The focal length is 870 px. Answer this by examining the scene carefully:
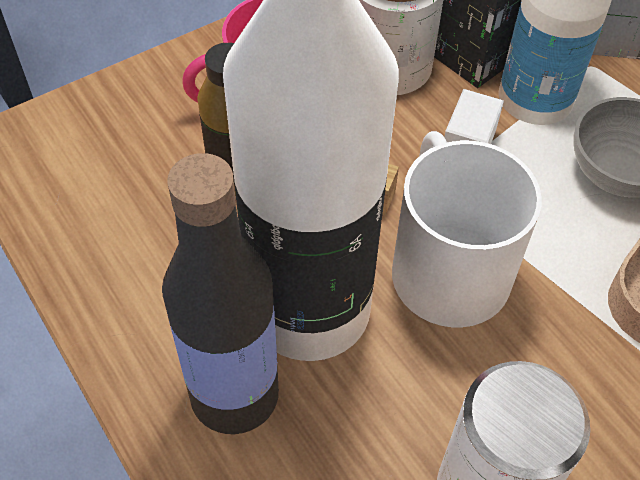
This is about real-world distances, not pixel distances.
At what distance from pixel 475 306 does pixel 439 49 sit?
0.877 feet

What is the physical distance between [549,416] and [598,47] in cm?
43.1

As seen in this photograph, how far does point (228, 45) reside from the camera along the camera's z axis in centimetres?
60.3

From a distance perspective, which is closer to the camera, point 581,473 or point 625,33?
point 581,473

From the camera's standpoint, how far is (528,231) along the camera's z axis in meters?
0.548

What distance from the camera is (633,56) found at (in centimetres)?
77.5

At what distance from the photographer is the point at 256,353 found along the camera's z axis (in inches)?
19.53

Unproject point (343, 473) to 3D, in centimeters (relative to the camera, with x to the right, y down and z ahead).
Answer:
(1.5, 14.9, 56.0)

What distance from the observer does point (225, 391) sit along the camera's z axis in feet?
1.703

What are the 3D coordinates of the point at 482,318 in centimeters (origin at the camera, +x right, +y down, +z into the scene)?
(11.5, 5.5, 61.8)

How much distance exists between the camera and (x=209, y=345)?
1.547 ft

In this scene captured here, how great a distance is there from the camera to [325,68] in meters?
0.399

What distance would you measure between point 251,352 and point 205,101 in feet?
0.678

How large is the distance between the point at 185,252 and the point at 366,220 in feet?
0.366

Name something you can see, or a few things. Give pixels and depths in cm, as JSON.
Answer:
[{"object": "mug", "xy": [465, 212], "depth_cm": 64.9}, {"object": "block", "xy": [474, 118], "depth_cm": 68.3}]

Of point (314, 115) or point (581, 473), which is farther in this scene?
point (581, 473)

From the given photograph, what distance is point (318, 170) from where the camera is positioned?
0.434 m

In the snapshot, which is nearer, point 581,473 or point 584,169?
point 581,473
